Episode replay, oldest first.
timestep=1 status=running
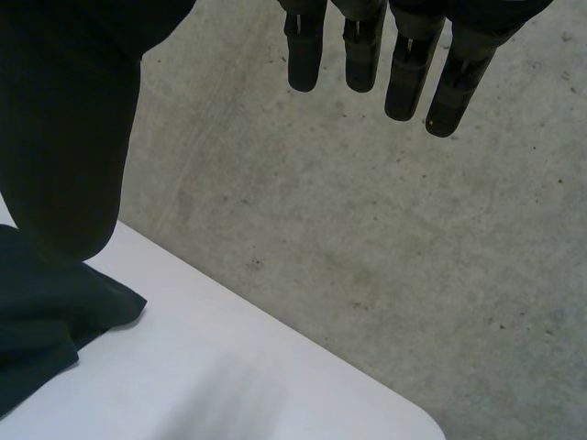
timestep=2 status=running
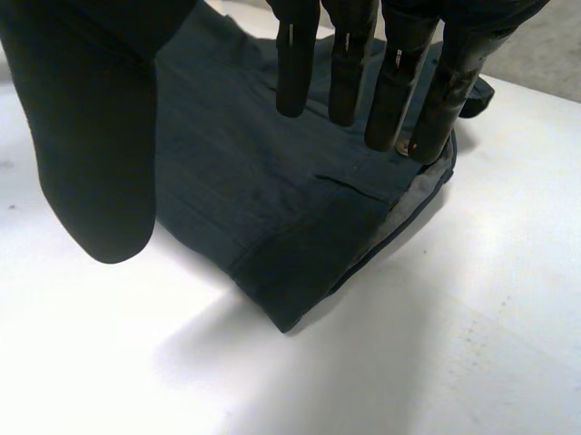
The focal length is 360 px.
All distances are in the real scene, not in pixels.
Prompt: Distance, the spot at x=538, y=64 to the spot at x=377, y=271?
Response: 560 mm

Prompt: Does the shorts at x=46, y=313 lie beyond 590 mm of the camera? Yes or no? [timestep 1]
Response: no

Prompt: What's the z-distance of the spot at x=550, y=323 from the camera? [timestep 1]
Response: 609 mm

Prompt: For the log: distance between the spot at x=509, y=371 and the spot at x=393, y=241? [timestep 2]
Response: 91 mm

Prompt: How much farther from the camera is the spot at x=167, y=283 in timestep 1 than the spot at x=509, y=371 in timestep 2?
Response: 445 mm

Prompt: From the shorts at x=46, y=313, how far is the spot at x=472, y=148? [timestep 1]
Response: 630 mm

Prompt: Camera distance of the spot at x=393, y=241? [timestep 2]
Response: 227 mm

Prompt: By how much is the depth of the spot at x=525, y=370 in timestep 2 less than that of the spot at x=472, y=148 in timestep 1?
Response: 427 mm

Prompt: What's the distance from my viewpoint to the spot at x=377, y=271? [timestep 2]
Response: 209 mm

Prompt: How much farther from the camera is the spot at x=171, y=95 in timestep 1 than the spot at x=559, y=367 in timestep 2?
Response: 511 mm

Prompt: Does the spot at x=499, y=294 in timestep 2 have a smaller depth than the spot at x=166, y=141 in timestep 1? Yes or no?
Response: yes

